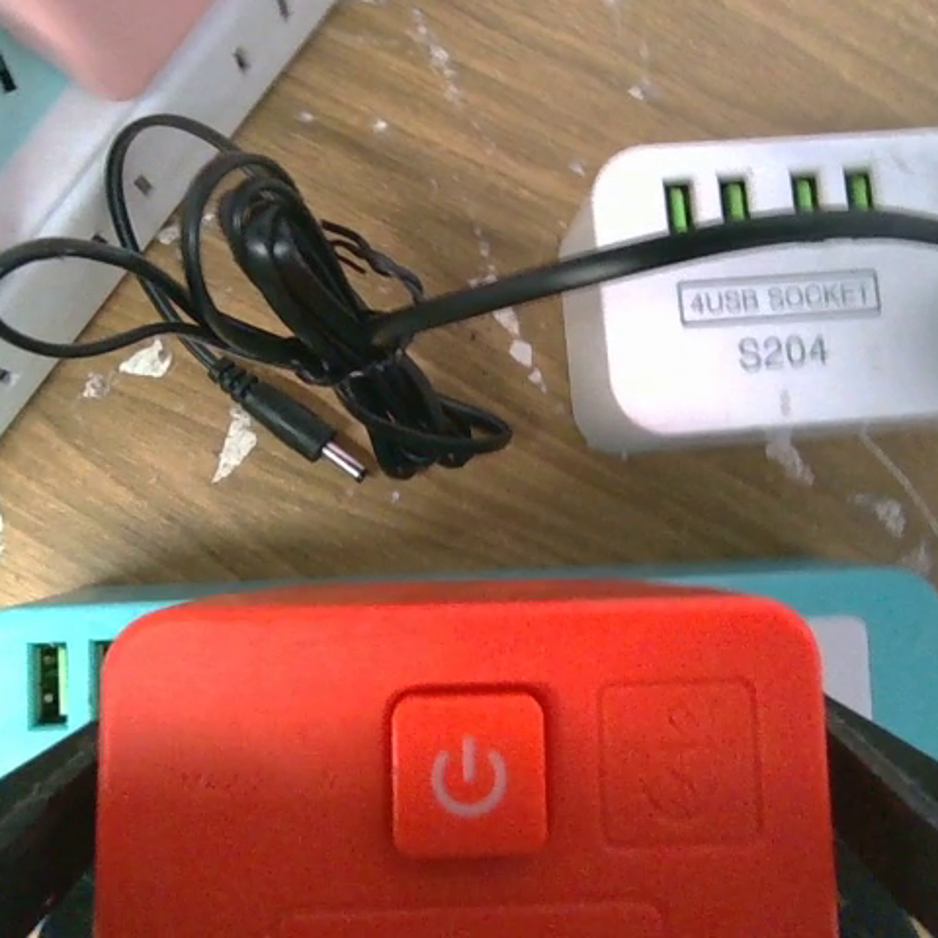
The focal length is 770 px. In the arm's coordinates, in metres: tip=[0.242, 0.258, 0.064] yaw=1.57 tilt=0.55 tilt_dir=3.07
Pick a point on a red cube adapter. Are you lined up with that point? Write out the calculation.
Red cube adapter: pixel (473, 761)
Going straight down, the gripper lands at: (474, 734)
Offset right in the picture: about -0.002 m
Offset up in the picture: about 0.008 m, ignoring height (the point only appears below the landing spot because of the viewpoint)
Picture right, in the arm's axes = (cos(yaw), sin(yaw)) = (cos(1.57), sin(1.57)) = (0.001, 1.000)
Picture up, in the arm's axes = (-sin(yaw), cos(yaw)) = (-1.000, 0.001)
Move = offset right * picture right + offset up * picture up = -0.002 * (0.001, 1.000) + 0.008 * (-1.000, 0.001) = (-0.008, -0.002) m
Goal = tip + move = (0.242, 0.258) + (-0.008, -0.002) = (0.234, 0.256) m
Distance to move = sqrt((-0.008)^2 + (-0.002)^2) = 0.008 m
Lined up (within 0.02 m)? 0.008 < 0.02, so yes
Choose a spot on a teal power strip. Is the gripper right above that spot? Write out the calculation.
Teal power strip: pixel (26, 665)
Going straight down, the gripper lands at: (474, 734)
Offset right in the picture: about -0.068 m
Offset up in the picture: about 0.006 m
Picture right, in the arm's axes = (cos(yaw), sin(yaw)) = (cos(1.57), sin(1.57)) = (0.001, 1.000)
Picture up, in the arm's axes = (-sin(yaw), cos(yaw)) = (-1.000, 0.001)
Move = offset right * picture right + offset up * picture up = -0.068 * (0.001, 1.000) + 0.006 * (-1.000, 0.001) = (-0.006, -0.068) m
Goal = tip + move = (0.242, 0.258) + (-0.006, -0.068) = (0.236, 0.190) m
Distance to move = sqrt((-0.006)^2 + (-0.068)^2) = 0.068 m
Lined up (within 0.02 m)? 0.068 >= 0.02, so no
